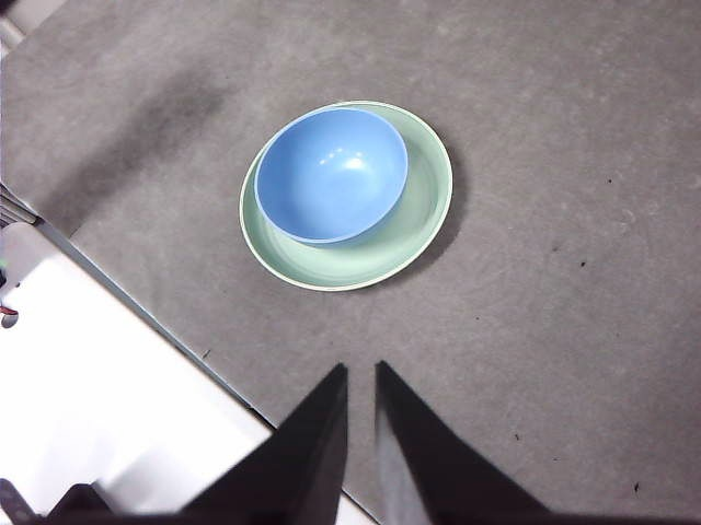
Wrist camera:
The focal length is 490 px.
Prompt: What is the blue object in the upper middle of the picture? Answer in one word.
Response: Bowl

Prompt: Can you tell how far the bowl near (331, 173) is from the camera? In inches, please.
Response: 18.5

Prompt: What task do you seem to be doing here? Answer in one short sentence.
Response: I seem to be either putting a blue bowl on a green plate or taking it off.

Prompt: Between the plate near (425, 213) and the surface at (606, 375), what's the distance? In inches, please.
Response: 7.6

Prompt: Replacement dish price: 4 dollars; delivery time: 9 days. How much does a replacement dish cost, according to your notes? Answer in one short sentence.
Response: A replacement dish costs 4 dollars.

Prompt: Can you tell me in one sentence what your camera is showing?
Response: A blue bowl sits on a pale green plate on a grey surface, with dark gripper fingers at the bottom and a white surface at the lower left.

